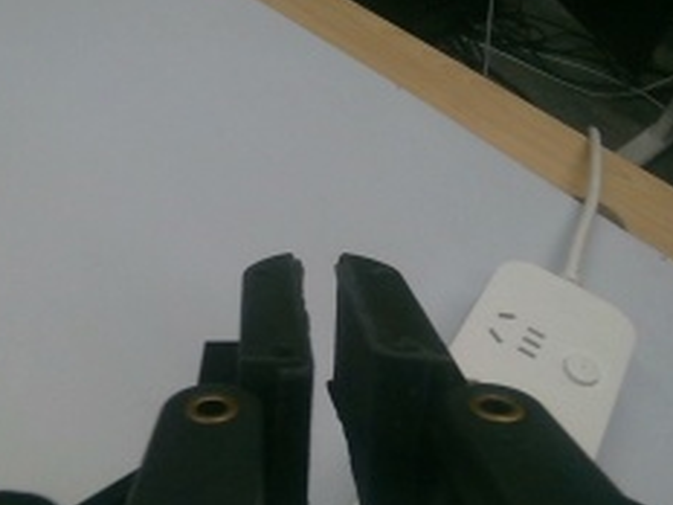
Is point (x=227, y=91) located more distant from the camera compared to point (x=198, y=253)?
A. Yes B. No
A. Yes
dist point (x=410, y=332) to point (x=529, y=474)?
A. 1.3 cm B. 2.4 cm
B. 2.4 cm
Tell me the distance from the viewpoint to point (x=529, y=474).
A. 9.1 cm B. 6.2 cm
B. 6.2 cm
